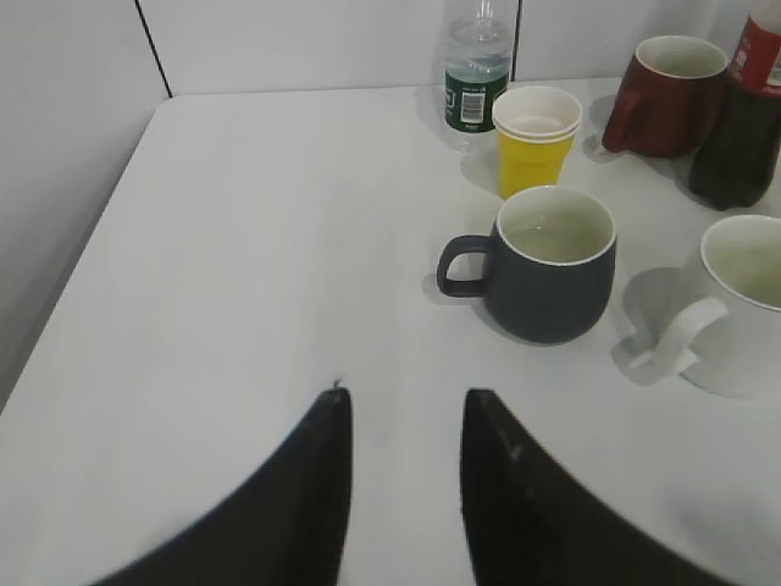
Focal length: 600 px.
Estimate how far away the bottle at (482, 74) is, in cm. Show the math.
Physical size ≈ 5.5 cm
Opposite edges: (446, 70), (508, 77)
Size in pixels = √((508 − 446)² + (77 − 70)²) = 62 px
Distance from the camera = focal length × physical size ÷ size in pixels = 600 × 5.5 ÷ 62 = 53.2 cm
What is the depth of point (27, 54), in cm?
48.5
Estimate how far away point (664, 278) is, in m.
0.46
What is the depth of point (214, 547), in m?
0.07
